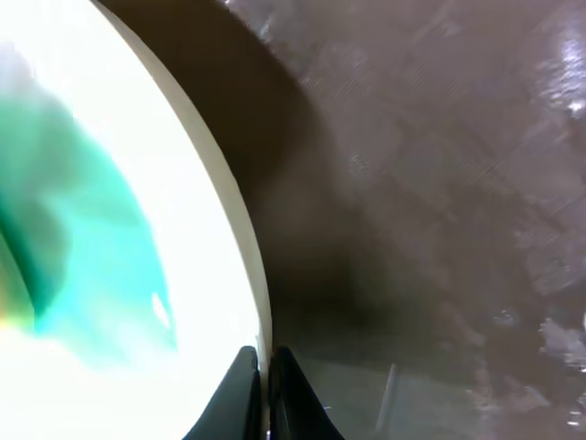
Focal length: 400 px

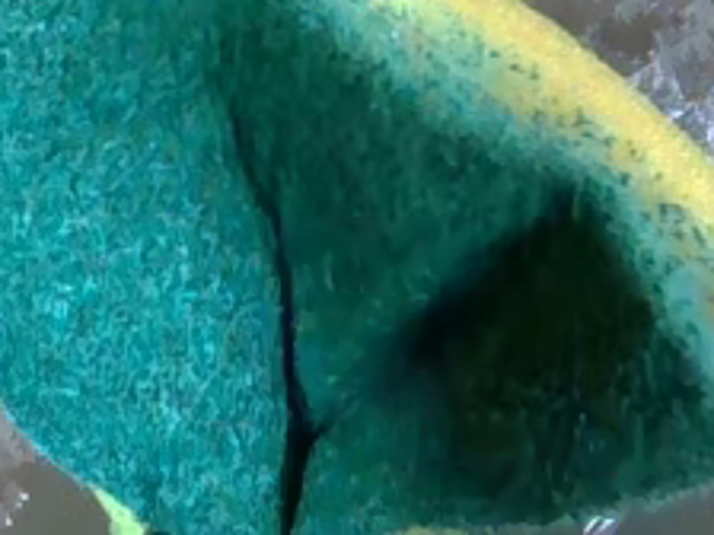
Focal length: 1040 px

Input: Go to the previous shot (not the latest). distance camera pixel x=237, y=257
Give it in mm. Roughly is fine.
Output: 96 millimeters or so.
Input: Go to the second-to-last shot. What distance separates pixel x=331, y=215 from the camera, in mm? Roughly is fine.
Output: Its depth is about 88 millimeters.
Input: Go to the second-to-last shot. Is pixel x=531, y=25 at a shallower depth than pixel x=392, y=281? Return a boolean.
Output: true
